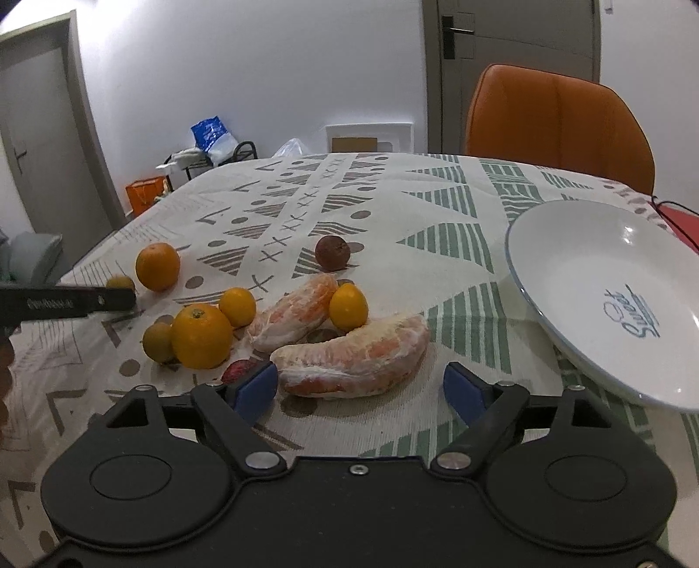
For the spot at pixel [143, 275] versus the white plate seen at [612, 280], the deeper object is the spot at pixel [143, 275].
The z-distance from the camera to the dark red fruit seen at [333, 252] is 234 mm.
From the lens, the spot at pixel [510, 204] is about 294 mm away.
